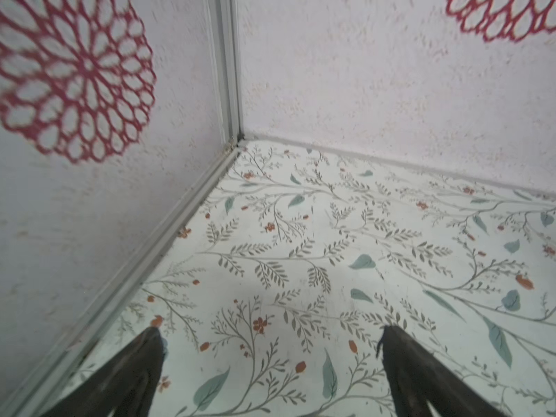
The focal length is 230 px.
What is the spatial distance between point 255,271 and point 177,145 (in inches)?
8.94

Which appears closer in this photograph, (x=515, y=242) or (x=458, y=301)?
(x=458, y=301)

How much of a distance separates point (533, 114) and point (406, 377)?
461 mm

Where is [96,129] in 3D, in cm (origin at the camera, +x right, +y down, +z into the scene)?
(-18.7, -7.5, 23.6)

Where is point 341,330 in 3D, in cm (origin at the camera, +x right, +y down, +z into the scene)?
(5.8, 10.6, 21.8)

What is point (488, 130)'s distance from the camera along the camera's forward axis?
0.373 meters

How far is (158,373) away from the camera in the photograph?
3.56 inches

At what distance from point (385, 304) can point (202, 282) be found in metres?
0.188

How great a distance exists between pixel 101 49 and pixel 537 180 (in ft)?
2.076

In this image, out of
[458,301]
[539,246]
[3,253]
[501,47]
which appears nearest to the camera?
[3,253]

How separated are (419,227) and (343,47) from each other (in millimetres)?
276

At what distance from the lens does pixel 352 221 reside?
0.310m

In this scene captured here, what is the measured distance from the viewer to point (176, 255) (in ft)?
0.872

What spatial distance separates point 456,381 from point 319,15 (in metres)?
0.422

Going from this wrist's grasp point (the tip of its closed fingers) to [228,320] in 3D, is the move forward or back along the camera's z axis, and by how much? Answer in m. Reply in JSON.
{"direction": "forward", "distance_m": 0.126}

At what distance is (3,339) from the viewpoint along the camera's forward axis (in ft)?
0.645

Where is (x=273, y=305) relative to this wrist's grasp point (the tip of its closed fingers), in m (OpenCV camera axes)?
(-0.003, 0.040, 0.136)

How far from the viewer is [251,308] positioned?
0.229 meters

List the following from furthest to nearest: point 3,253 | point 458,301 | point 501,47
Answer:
point 501,47, point 458,301, point 3,253

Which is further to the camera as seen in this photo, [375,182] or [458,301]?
[375,182]

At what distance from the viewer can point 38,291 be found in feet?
0.706

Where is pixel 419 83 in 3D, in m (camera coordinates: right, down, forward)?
(0.218, -0.181, 0.362)

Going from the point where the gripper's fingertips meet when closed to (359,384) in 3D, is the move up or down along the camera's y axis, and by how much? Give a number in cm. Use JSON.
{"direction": "down", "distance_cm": 8.3}

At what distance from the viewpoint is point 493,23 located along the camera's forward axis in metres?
0.301

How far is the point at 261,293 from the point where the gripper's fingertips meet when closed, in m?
0.149

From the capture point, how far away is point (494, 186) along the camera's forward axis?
37.2cm
